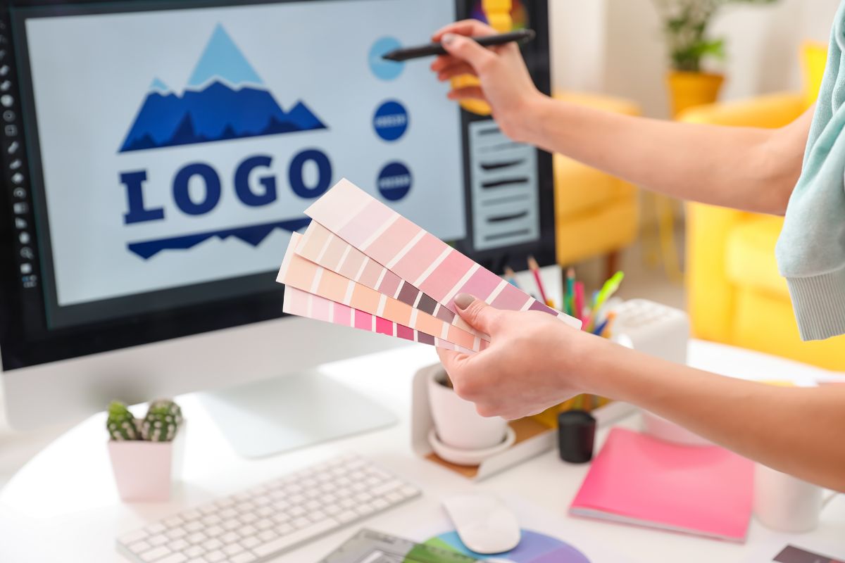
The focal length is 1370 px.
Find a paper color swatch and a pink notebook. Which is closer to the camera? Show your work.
Paper color swatch: at (388, 276), depth ≈ 109.1 cm
Pink notebook: at (667, 487), depth ≈ 126.6 cm
Comparison: 109.1 < 126.6
Closer: paper color swatch
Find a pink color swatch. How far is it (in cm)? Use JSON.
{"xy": [406, 242], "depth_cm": 110.1}
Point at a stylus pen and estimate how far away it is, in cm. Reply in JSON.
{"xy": [442, 51], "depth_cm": 136.9}
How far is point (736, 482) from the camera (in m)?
1.275
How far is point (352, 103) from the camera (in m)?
1.340
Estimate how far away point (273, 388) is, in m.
1.472
